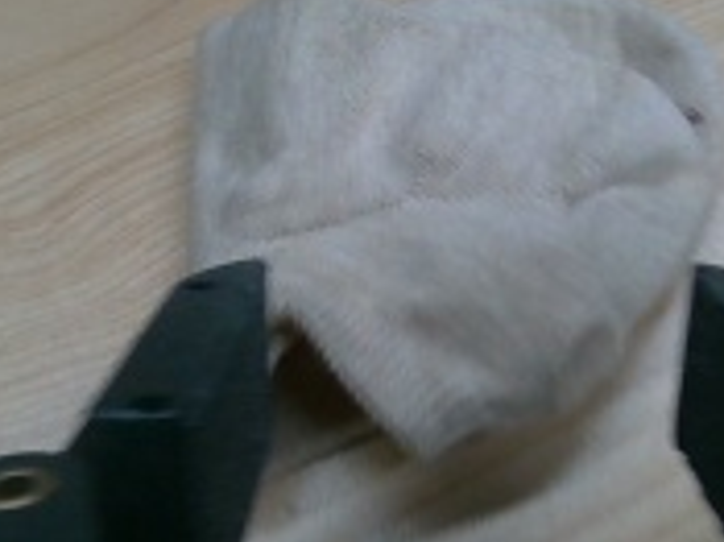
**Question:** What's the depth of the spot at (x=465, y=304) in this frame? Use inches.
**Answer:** 4.8 inches

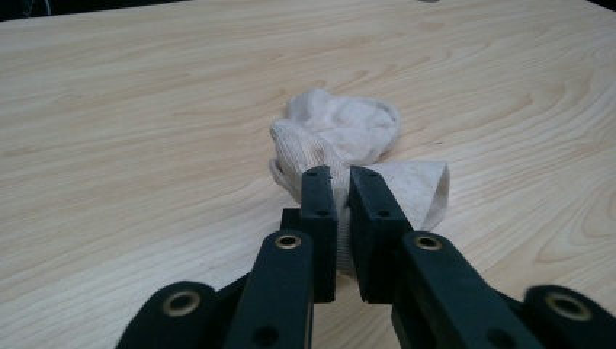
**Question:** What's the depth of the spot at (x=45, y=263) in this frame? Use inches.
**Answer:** 6.8 inches

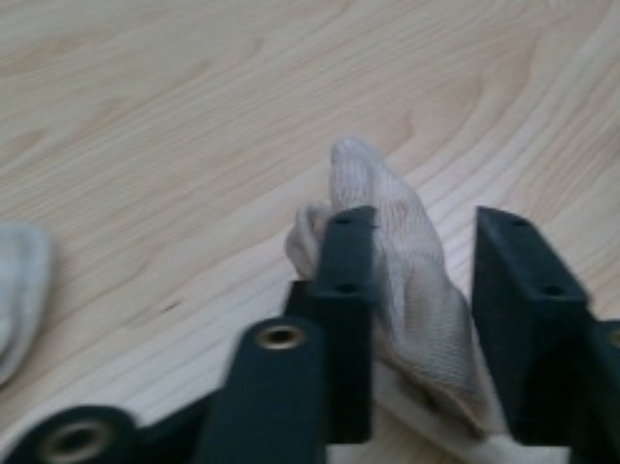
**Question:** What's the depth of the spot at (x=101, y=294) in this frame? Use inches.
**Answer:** 7.7 inches

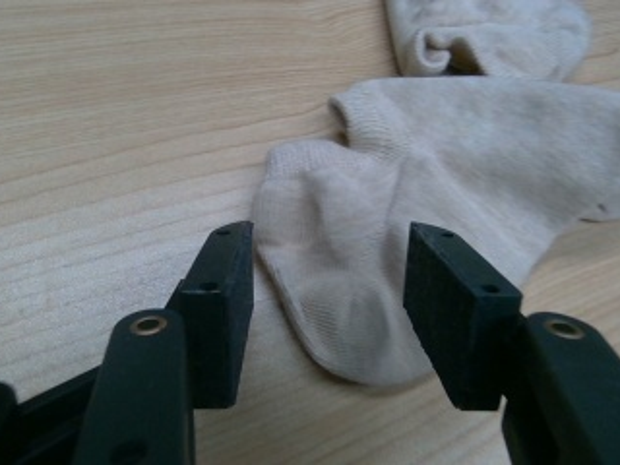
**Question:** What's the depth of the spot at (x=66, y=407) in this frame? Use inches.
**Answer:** 2.4 inches

